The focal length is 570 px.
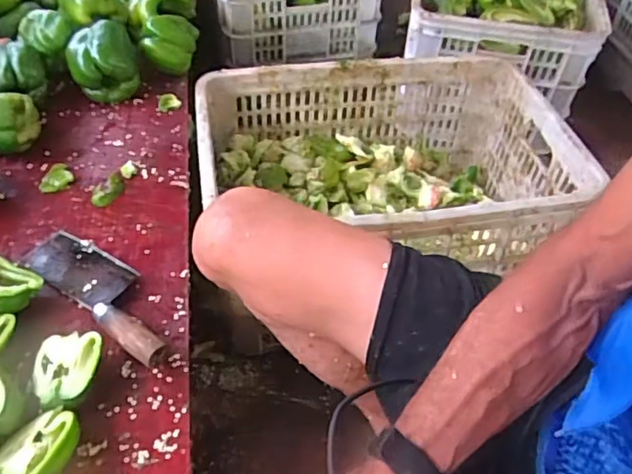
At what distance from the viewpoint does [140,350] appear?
1.876 feet

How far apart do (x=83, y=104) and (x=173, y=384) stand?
1.572ft

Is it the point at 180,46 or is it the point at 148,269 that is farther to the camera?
the point at 180,46

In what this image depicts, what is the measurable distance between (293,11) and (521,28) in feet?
1.414

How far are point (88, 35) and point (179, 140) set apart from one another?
0.681ft

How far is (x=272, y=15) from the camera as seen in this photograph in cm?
111.1

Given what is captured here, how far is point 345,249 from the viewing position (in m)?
0.529

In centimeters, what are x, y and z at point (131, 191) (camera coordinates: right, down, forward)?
(-24.5, -6.0, 74.9)

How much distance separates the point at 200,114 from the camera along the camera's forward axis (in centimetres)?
82.6

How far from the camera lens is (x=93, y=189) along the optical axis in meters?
0.743

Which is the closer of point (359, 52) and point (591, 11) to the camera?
point (591, 11)

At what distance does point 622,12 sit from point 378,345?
0.967 m

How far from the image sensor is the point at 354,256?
1.734 ft

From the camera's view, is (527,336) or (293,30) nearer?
(527,336)

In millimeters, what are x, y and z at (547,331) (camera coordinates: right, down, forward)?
(161, 66, 400)

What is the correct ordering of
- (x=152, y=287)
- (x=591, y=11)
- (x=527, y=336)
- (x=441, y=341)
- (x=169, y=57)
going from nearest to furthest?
(x=527, y=336), (x=441, y=341), (x=152, y=287), (x=169, y=57), (x=591, y=11)

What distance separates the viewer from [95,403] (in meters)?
0.558

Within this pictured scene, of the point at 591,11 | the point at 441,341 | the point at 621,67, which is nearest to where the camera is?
the point at 441,341

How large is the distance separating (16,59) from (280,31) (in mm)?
528

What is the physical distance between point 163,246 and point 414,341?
0.342 m

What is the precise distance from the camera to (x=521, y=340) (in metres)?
0.406

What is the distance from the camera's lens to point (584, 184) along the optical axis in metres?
0.772

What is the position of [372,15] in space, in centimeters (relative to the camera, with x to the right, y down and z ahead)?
(11.5, -44.9, 114.5)
